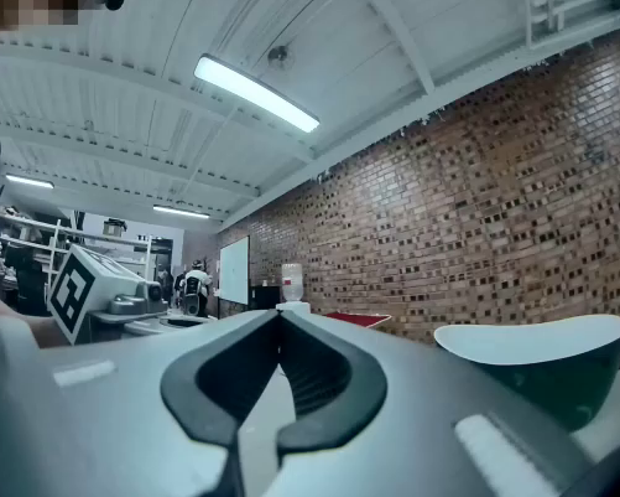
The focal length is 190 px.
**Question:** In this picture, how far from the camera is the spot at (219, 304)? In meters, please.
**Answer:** approx. 3.2 metres

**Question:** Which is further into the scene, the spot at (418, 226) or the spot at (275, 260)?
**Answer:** the spot at (275, 260)

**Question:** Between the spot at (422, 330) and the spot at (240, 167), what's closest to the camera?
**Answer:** the spot at (422, 330)

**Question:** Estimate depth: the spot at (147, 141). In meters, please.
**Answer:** approx. 1.7 metres

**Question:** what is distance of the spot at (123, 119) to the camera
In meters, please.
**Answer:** approx. 1.2 metres

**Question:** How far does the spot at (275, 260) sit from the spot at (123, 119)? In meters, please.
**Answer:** approx. 2.9 metres

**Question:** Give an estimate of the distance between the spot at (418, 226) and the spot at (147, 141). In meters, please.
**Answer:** approx. 3.3 metres

